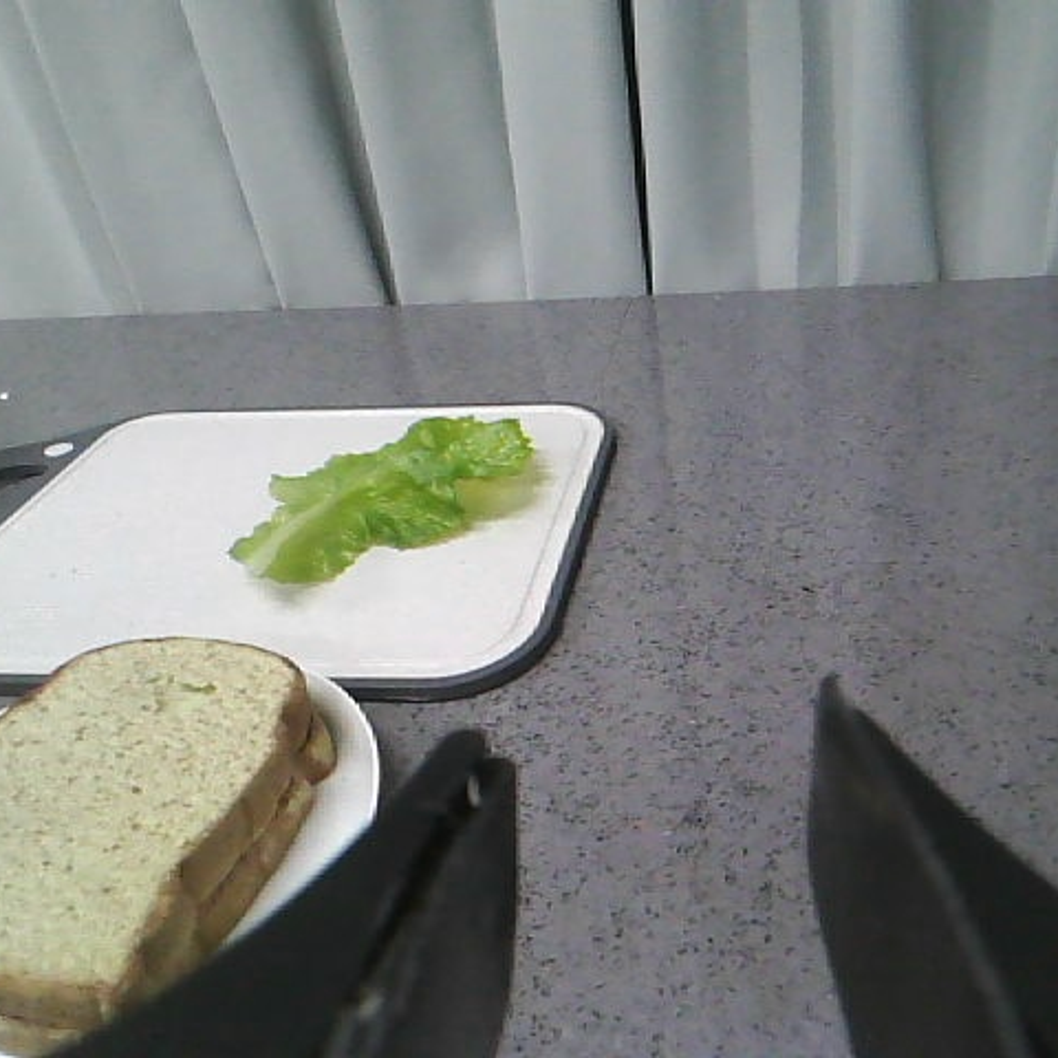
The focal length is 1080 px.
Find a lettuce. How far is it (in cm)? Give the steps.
Location: (389, 497)
Edges: (233, 555), (529, 443)
Span in the image = √((529 - 233)² + (555 - 443)²) = 316 px
Actual span ≈ 15.0 cm
Depth = focal length · actual span / span in the image = 1080 · 15.0 / 316 = 51.3 cm
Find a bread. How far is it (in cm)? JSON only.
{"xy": [124, 810], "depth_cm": 33.6}
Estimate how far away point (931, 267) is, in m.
0.75
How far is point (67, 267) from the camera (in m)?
0.83
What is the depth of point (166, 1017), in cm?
6.6
